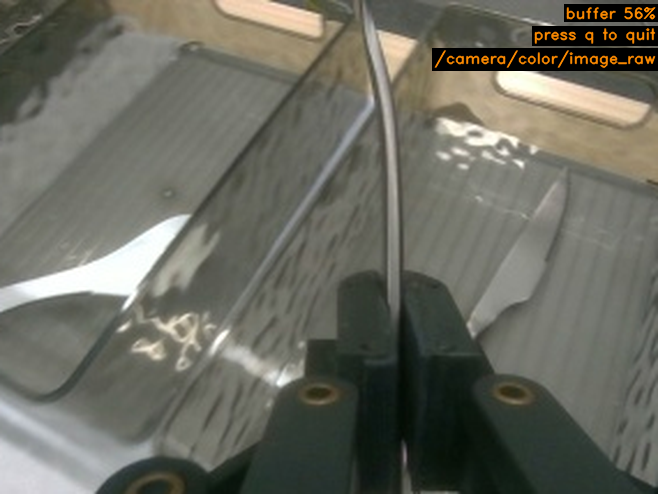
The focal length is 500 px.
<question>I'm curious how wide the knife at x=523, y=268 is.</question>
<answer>20 mm</answer>
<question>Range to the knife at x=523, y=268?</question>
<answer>266 mm</answer>
